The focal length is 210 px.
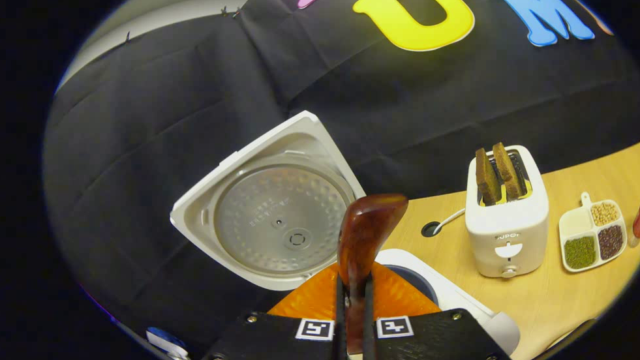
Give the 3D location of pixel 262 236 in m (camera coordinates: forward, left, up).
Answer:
(0.272, 0.080, -0.087)

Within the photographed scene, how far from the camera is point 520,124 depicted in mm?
395

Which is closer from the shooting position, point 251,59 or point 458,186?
point 458,186

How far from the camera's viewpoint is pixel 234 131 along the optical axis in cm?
83.5

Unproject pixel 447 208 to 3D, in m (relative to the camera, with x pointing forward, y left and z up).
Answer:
(0.508, -0.353, -0.095)

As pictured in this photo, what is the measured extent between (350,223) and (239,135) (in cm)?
86.8

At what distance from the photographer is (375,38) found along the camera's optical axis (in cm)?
54.8

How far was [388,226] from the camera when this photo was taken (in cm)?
9.0

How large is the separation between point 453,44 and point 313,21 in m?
0.572

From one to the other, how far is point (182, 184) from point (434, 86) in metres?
0.970

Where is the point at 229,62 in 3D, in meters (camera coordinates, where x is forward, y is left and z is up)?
(0.859, 0.500, 0.675)

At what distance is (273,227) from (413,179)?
668 mm

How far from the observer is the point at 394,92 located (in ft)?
2.058

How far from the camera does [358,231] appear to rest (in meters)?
0.090

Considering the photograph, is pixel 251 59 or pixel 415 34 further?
pixel 251 59

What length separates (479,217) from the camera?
0.228 metres

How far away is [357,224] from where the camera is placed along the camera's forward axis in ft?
0.289

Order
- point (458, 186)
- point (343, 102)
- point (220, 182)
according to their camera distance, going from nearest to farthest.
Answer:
point (220, 182) → point (458, 186) → point (343, 102)

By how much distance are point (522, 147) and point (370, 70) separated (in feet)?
1.863

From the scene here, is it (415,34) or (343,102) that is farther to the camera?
(343,102)

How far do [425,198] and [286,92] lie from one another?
82.7 centimetres

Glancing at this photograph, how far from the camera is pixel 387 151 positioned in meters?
0.777

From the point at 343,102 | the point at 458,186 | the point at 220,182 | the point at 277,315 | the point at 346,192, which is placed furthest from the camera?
the point at 343,102
